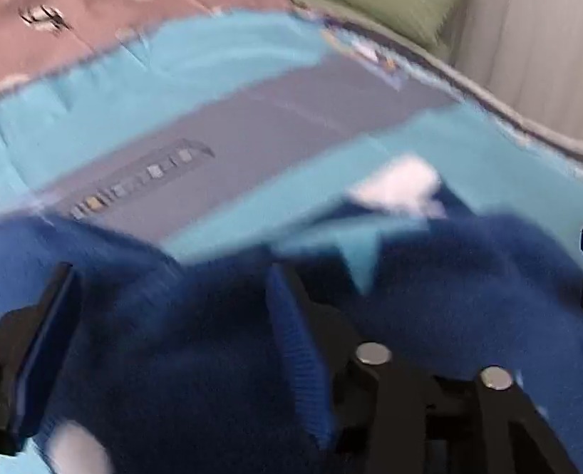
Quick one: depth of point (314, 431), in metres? Around 0.080 metres
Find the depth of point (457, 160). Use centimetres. Around 38.5 centimetres
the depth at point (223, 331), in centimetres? Around 12.2 centimetres
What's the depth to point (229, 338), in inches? Around 4.8 inches
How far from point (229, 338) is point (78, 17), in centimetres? Around 69.3 centimetres
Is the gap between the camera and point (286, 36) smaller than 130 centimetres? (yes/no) Yes
